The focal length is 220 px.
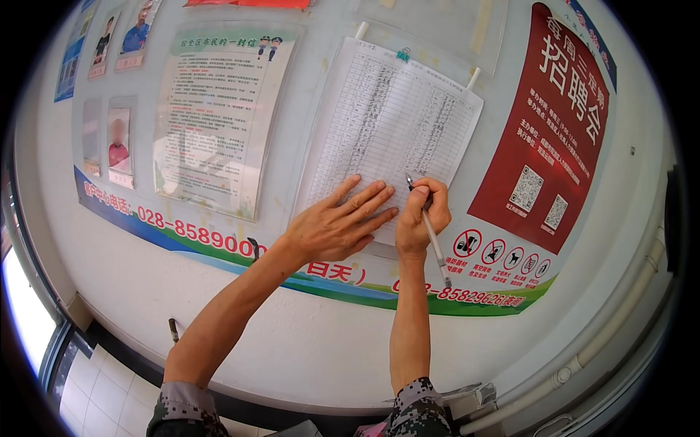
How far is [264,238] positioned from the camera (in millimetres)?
360

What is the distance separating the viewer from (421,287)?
0.322m

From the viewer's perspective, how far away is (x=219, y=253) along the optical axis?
14.69 inches

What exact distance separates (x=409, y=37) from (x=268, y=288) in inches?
15.26

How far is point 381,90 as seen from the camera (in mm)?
242

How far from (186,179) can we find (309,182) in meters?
0.206

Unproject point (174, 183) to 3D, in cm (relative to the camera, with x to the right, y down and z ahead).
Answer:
(-28.2, -6.4, 29.4)

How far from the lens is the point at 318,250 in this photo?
31.9 cm

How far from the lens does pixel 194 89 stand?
0.225m

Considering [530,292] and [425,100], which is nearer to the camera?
[425,100]

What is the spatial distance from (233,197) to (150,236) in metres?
0.268

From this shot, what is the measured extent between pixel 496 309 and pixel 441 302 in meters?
0.223

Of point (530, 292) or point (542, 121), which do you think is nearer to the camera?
point (542, 121)

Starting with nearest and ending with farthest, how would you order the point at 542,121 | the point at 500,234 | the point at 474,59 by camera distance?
1. the point at 474,59
2. the point at 542,121
3. the point at 500,234

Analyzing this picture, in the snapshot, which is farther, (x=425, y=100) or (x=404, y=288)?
(x=404, y=288)

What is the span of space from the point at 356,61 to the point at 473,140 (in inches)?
7.98

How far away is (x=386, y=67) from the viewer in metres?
0.227

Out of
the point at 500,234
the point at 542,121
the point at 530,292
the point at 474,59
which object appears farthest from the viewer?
the point at 530,292

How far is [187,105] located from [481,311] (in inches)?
29.90

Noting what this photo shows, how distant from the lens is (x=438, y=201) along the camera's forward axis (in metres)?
0.258

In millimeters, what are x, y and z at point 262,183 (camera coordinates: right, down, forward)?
(-116, -55, 309)

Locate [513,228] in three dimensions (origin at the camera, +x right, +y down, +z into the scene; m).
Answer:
(0.348, 0.014, 0.356)

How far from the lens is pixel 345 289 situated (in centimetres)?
41.7
